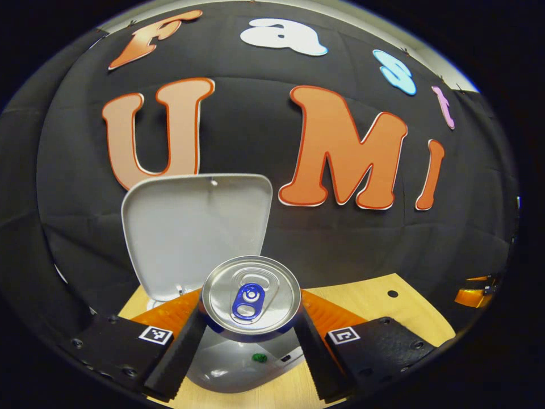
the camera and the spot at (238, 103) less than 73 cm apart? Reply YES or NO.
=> YES
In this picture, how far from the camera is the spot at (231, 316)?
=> Around 8.7 cm
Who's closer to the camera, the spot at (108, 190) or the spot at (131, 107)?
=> The spot at (131, 107)
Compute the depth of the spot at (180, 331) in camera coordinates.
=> Around 6.3 cm
